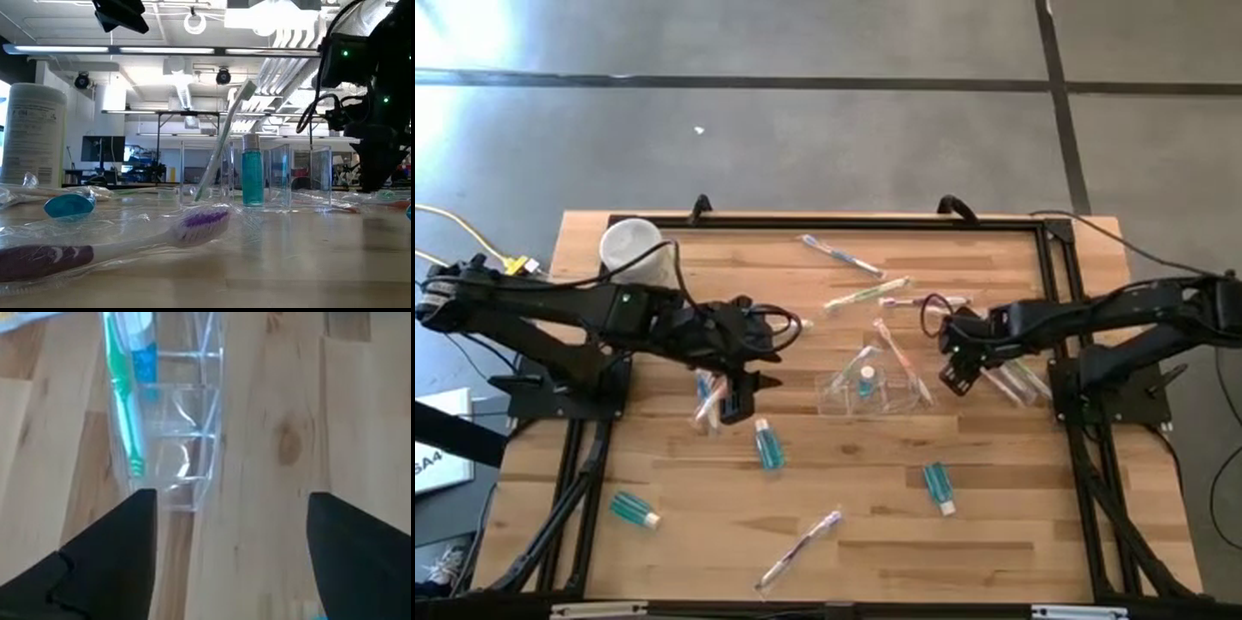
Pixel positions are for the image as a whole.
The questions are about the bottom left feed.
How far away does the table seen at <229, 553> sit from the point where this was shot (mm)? approx. 337 mm
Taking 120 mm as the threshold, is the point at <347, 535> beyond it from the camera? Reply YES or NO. NO
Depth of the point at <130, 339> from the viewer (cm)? approx. 27.7 cm
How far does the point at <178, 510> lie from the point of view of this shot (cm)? approx. 34.3 cm
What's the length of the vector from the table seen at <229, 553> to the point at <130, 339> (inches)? approx. 6.2 in
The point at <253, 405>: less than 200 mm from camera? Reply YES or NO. NO
